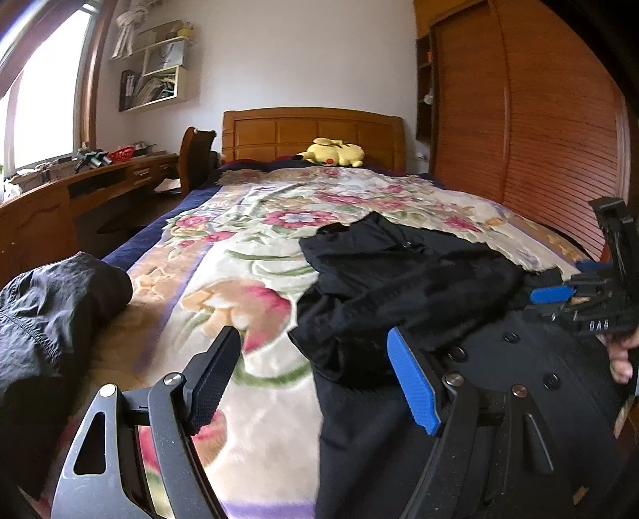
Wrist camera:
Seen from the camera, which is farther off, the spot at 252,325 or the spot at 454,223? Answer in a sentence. Looking at the spot at 252,325 and the spot at 454,223, the one further back is the spot at 454,223.
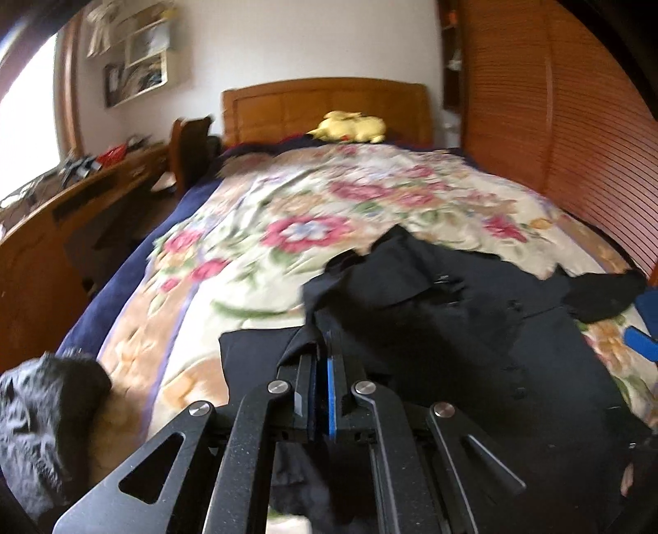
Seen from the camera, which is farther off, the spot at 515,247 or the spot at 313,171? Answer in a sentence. Looking at the spot at 515,247 and the spot at 313,171, the one further back is the spot at 313,171.
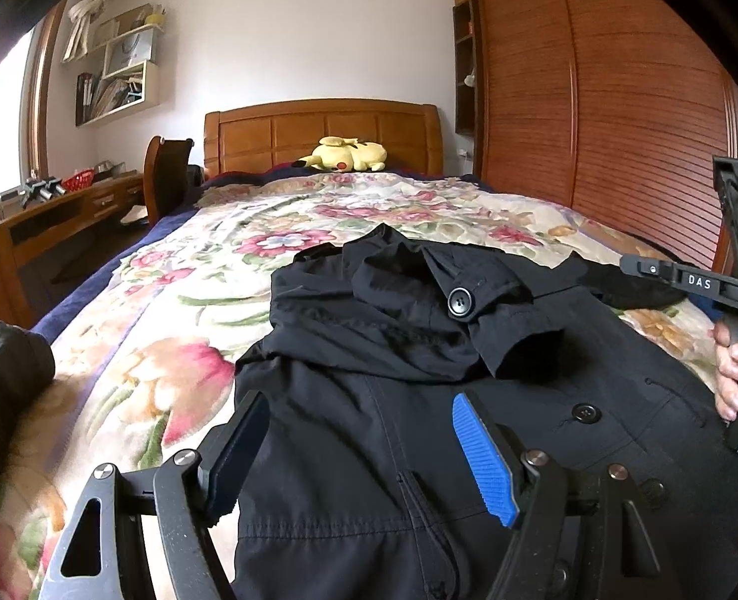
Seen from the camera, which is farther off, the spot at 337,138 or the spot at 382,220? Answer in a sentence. Looking at the spot at 337,138 and the spot at 382,220, the one further back is the spot at 337,138.
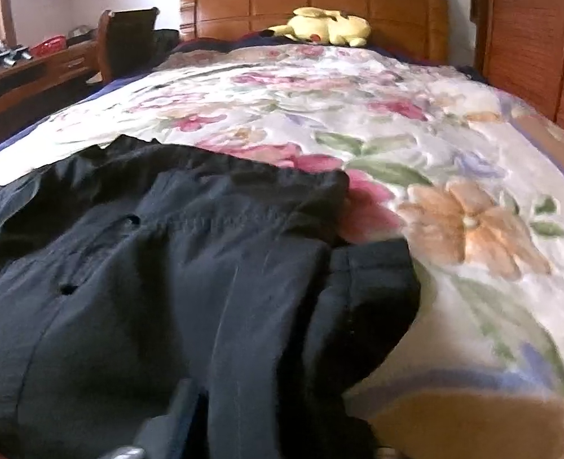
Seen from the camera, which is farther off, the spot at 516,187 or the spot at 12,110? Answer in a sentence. Looking at the spot at 516,187 and the spot at 12,110, the one further back is the spot at 12,110.
